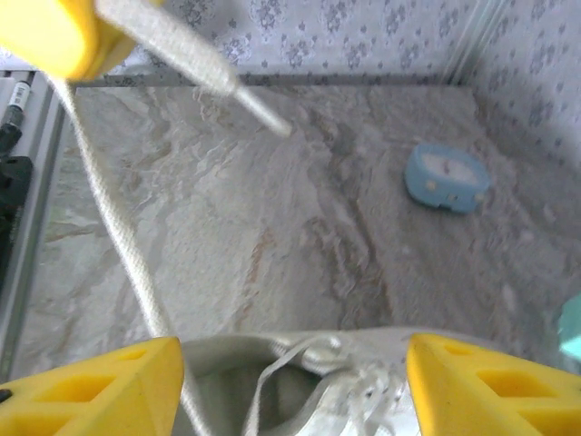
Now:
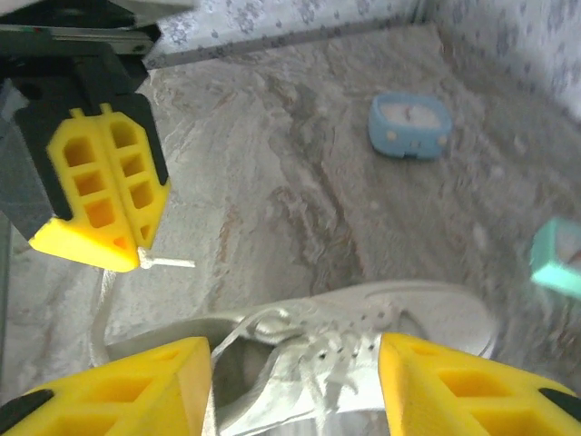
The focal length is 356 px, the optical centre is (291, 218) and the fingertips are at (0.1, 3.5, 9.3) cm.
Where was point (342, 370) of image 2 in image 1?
[384, 412]
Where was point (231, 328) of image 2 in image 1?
[278, 350]
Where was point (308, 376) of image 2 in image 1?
[357, 412]
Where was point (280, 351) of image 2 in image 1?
[329, 381]
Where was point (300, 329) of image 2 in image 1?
[349, 362]
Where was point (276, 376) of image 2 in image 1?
[324, 407]
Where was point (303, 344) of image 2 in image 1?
[353, 378]
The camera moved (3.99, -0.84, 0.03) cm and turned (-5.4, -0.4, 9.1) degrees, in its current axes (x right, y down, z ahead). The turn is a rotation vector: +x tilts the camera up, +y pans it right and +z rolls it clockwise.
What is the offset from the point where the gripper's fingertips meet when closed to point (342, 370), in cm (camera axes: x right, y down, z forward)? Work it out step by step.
In image 1: (384, 412)
Lens distortion: small
With the camera's turn undone = (384, 412) rotated by (5.4, 0.4, -9.1) degrees = (408, 355)
Parallax in x = 408 − 342 = 66 px
Pixels from centre = 408 − 291 = 117 px
Depth = (focal length × move right − pixels from centre × move ahead) / parallax = (356 × 3.99 − 117 × 0.03) / 66 = (1420.44 − 3.51) / 66 = 1416.93 / 66 = 21.5 cm
Right of the camera = (x − centre x) × depth / focal length = (342 − 291) × 21.5 / 356 = 3.1 cm
Down from the camera = (y − centre y) × depth / focal length = (370 − 218) × 21.5 / 356 = 9.2 cm
From the fingertips = (right, down, depth) − fingertips = (3.1, 9.2, 21.5) − (0.1, 3.5, 9.3) = (3.0, 5.7, 12.2) cm
Between the fingers? no
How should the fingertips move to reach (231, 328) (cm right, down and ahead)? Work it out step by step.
In image 1: (278, 350)
Lens distortion: small
With the camera's turn undone = (278, 350) rotated by (5.4, 0.4, -9.1) degrees = (299, 313)
Parallax in x = 299 − 231 = 68 px
Pixels from centre = 299 − 291 = 8 px
Depth = (focal length × move right − pixels from centre × move ahead) / parallax = (356 × 3.99 − 8 × 0.03) / 68 = (1420.44 − 0.24) / 68 = 1420.2 / 68 = 20.9 cm
Right of the camera = (x − centre x) × depth / focal length = (231 − 291) × 20.9 / 356 = -3.5 cm
Down from the camera = (y − centre y) × depth / focal length = (328 − 218) × 20.9 / 356 = 6.5 cm
From the fingertips = (right, down, depth) − fingertips = (-3.5, 6.5, 20.9) − (0.1, 3.5, 9.3) = (-3.6, 3.0, 11.6) cm
Between the fingers? no
